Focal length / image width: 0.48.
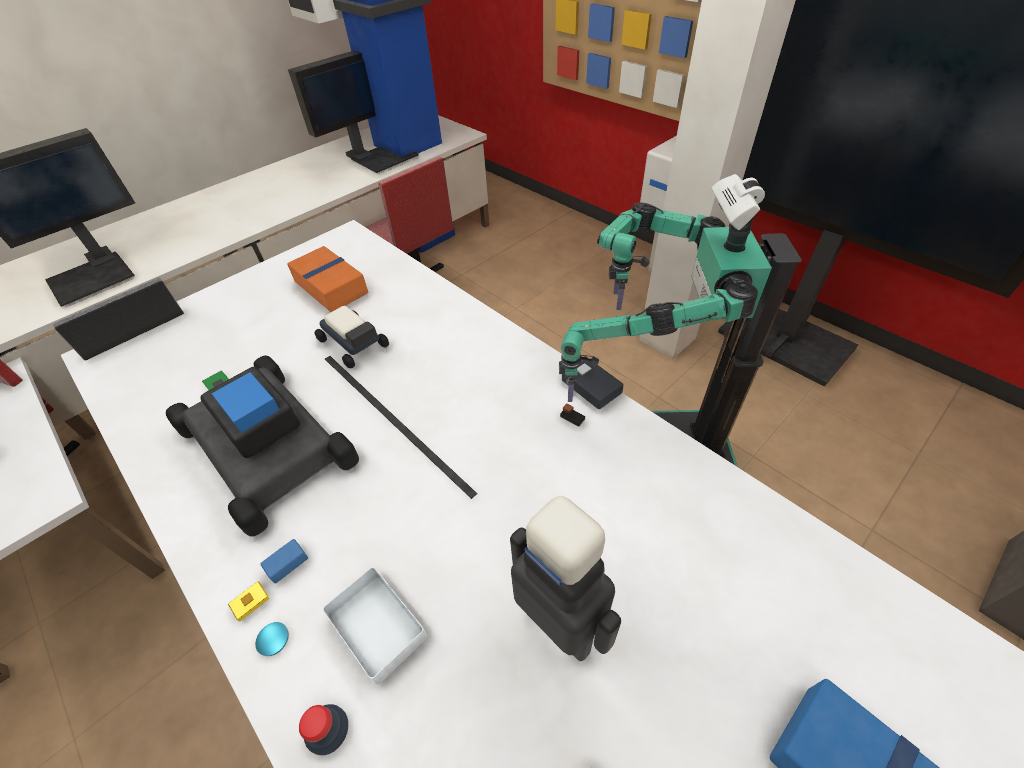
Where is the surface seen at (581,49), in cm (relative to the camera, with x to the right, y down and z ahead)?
(47.0, -226.4, 347.2)

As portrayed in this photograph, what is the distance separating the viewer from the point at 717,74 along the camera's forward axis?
2127mm

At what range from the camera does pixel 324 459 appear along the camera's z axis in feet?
6.075

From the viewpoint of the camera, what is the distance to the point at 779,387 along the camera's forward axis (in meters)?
3.035

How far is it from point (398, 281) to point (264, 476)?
4.192 feet

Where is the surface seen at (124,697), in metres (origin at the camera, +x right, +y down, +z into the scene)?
(-1.577, 1.276, 2.088)

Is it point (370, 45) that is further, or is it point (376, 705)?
point (370, 45)

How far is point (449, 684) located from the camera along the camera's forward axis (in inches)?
55.12

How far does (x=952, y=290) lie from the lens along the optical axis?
9.135 feet

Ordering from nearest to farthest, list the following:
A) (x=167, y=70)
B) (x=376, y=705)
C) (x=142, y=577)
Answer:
(x=376, y=705), (x=142, y=577), (x=167, y=70)

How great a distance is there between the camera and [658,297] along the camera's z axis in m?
3.035

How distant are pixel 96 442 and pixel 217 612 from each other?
2125mm

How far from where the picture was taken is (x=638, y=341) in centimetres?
335.5

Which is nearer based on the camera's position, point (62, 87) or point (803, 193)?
point (803, 193)

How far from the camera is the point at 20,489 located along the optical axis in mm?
2003

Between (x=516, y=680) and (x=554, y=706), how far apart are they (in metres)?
0.118

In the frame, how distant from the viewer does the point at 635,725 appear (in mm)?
1318

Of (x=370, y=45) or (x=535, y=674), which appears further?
(x=370, y=45)

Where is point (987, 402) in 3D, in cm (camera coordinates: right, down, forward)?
(267.9, 10.4, 289.1)

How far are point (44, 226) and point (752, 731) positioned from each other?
367.0 centimetres

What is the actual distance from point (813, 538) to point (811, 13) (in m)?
2.217

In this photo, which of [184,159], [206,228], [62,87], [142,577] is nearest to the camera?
[142,577]

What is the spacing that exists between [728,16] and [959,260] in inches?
59.55
